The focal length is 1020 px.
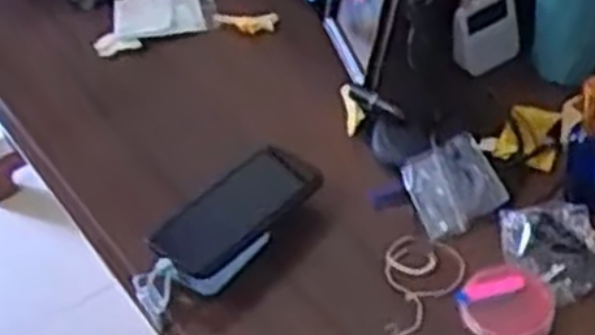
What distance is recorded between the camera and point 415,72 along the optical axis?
100.2 centimetres

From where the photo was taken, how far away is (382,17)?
1.049 meters

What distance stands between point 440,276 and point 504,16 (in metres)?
0.320

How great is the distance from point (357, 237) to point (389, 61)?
0.638 ft

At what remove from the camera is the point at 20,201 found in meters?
1.998

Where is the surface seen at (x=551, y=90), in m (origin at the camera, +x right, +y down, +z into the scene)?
(0.260, -0.079, 1.035)

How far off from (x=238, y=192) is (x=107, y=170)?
0.388 m

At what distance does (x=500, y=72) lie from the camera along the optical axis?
3.552 ft

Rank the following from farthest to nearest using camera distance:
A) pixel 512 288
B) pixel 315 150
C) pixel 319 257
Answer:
pixel 315 150, pixel 319 257, pixel 512 288

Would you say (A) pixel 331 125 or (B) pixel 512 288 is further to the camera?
(A) pixel 331 125

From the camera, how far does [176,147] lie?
4.189 feet

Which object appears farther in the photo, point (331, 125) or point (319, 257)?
point (331, 125)

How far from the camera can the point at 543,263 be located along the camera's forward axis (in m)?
0.875

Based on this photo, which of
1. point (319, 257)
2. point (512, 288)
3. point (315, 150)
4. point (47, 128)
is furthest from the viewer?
point (47, 128)

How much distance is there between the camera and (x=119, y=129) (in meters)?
1.275

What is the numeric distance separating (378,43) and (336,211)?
0.205 metres

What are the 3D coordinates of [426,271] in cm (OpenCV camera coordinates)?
(11.5, 9.3, 90.0)

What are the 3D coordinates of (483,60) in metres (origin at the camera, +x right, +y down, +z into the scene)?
(0.201, -0.115, 1.094)

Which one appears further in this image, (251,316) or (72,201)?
(72,201)

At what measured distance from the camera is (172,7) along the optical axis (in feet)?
3.957

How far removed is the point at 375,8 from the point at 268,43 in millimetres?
167

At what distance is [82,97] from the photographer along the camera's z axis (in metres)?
1.245

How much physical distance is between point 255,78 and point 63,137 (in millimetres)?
302
